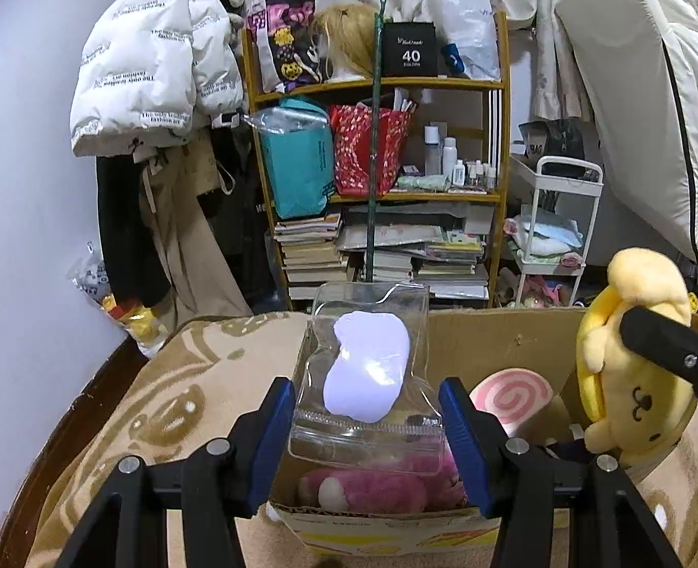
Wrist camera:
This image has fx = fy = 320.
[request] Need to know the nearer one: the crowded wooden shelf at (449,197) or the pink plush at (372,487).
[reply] Going with the pink plush.
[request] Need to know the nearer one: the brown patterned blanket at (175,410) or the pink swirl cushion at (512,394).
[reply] Going with the pink swirl cushion.
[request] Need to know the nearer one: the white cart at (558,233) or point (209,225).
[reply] Going with the white cart at (558,233).
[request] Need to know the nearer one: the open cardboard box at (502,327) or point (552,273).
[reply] Going with the open cardboard box at (502,327).
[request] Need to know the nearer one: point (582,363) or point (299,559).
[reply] Going with point (582,363).
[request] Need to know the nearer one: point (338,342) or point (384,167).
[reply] Going with point (338,342).
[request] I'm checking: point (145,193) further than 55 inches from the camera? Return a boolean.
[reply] False
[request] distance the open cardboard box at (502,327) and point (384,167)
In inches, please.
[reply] I get 26.6 inches.
